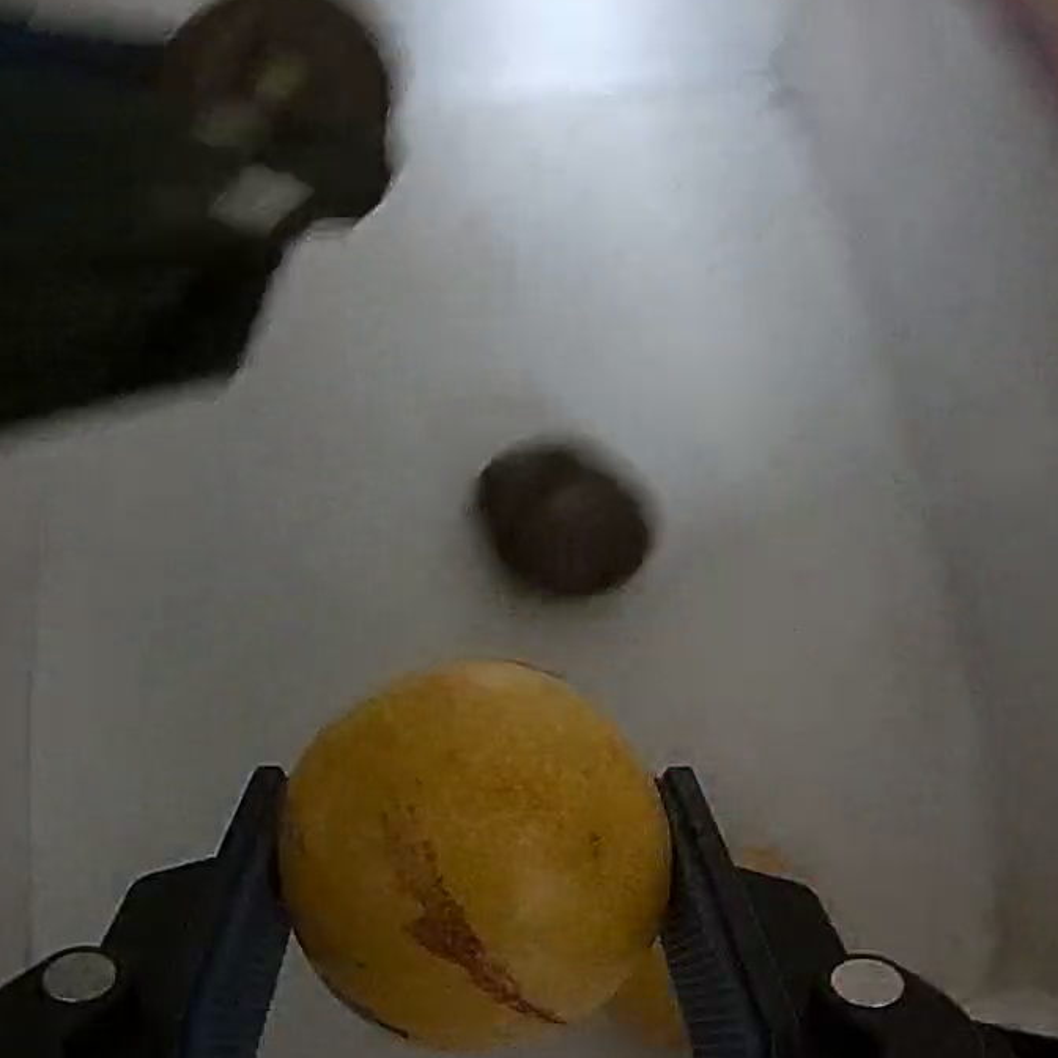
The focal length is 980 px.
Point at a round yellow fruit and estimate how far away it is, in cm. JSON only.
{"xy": [476, 876], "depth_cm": 9.2}
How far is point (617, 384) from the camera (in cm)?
26.3
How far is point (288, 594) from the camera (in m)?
0.247
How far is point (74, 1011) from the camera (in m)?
0.071
